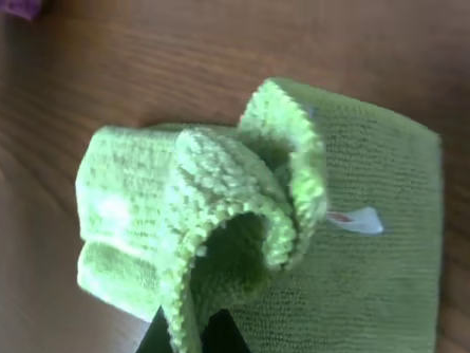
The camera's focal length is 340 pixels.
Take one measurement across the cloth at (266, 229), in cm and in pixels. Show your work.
True size ≈ 17.9 cm
Endpoints: (81, 229), (440, 229)
Size in pixels = 440 − 81 = 359 px
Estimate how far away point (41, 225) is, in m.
0.249
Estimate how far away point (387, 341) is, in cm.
13.1
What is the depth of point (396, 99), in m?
0.159
